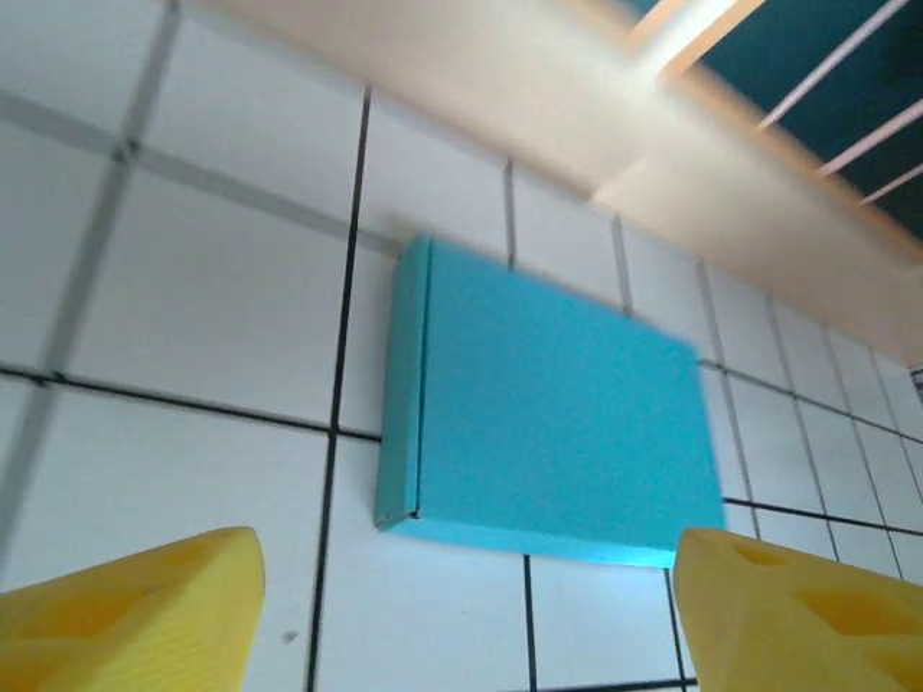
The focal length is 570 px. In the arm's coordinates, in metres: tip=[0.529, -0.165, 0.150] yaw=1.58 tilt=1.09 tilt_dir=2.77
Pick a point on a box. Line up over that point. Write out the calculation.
Box: pixel (545, 424)
Where the gripper would land: (236, 610)
Error right in the image ≈ 0.115 m
Error up in the image ≈ 0.081 m
Image right, in the arm's axes = (cos(yaw), sin(yaw)) = (cos(1.58), sin(1.58)) = (-0.009, 1.000)
Image up, in the arm's axes = (-sin(yaw), cos(yaw)) = (-1.000, -0.009)
Move = error right × image right + error up × image up = 0.115 × (-0.009, 1.000) + 0.081 × (-1.000, -0.009) = (-0.082, 0.114) m
New position = tip + move = (0.529, -0.165) + (-0.082, 0.114) = (0.447, -0.051) m
Length of the move = √((-0.082)² + 0.114²) = 0.140 m
Lined up already (within 0.02 m)? 0.140 ≥ 0.02, so no
